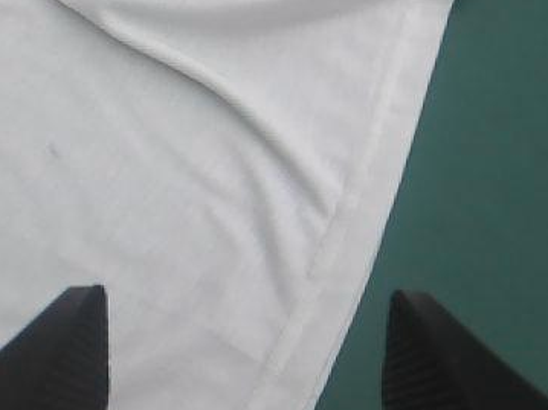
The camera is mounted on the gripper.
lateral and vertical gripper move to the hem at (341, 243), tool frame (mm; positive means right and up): +41, -79
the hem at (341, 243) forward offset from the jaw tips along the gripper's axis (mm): 181
